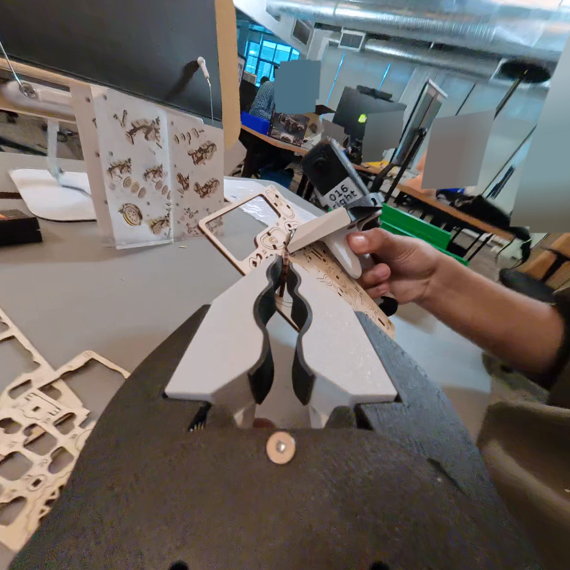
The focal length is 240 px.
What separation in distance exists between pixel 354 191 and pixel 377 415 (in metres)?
0.265

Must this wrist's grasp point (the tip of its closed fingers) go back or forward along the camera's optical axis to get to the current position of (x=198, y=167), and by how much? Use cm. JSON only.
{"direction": "forward", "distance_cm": 19.8}

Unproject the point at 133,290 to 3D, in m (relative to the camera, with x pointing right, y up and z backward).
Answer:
(-0.165, -0.006, -0.260)

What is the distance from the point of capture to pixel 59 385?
0.169m

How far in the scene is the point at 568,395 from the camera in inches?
8.86

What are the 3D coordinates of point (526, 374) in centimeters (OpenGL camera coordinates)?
(27.1, -10.0, -26.8)

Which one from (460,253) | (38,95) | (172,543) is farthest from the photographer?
(460,253)

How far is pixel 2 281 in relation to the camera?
0.218 metres

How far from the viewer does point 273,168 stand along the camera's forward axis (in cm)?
305.2

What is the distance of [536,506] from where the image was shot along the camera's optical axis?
15.5cm

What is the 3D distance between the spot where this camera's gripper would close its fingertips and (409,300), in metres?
0.175

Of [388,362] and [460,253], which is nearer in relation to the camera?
[388,362]

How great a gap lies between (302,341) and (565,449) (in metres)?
0.230

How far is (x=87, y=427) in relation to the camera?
0.154 meters

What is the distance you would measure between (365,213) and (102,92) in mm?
285

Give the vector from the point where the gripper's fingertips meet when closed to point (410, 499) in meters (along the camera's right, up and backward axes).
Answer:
(0.023, -0.053, 0.109)

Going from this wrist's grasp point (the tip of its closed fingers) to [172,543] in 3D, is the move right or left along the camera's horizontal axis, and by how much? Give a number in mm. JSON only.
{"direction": "left", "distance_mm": 18}

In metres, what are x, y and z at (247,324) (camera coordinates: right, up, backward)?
(-0.014, -0.014, -0.087)

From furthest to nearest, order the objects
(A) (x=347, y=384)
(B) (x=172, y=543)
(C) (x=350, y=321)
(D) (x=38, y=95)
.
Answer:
(D) (x=38, y=95), (C) (x=350, y=321), (A) (x=347, y=384), (B) (x=172, y=543)

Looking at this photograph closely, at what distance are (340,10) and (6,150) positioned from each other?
604.5cm

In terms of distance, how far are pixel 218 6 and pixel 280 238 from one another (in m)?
0.411

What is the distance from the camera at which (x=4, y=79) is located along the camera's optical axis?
218mm

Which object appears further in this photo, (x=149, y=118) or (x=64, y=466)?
(x=149, y=118)

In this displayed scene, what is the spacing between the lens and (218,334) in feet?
0.271

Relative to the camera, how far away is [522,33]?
130.98 inches

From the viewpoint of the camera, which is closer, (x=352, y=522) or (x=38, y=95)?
(x=352, y=522)

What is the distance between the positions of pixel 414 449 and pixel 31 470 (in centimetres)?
19.7
